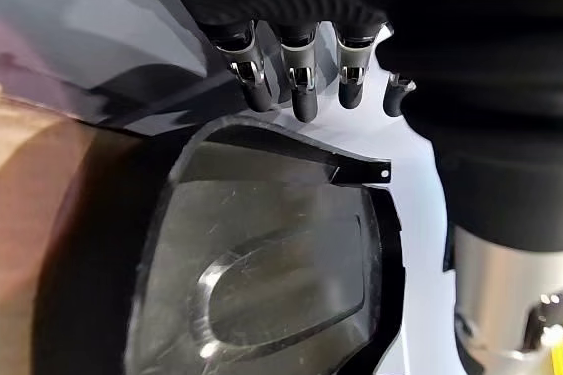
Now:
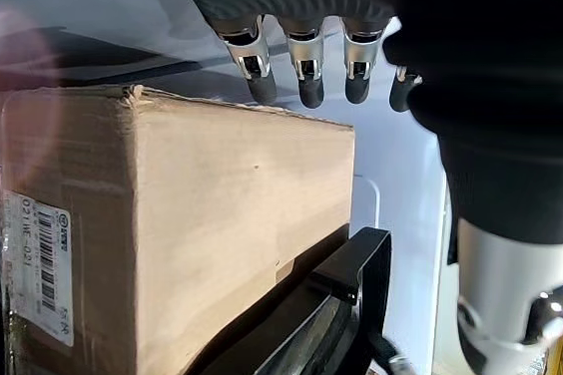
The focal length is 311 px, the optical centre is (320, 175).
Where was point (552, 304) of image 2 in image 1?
on the gripper
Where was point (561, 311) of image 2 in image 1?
on the gripper
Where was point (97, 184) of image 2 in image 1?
out of view
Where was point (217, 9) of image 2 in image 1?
on the gripper
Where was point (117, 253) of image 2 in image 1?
out of view
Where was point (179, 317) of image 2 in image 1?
out of view
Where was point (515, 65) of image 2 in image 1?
on the gripper
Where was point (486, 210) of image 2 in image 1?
on the gripper
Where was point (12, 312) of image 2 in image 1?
out of view
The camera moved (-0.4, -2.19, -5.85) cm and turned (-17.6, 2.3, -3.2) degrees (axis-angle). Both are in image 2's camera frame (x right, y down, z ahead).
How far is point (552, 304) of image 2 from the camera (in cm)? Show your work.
In image 1: it moves with the camera, so can't triangulate
Depth ≈ 6.4 cm
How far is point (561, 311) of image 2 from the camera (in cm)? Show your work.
In image 1: it moves with the camera, so can't triangulate
Depth ≈ 6.5 cm
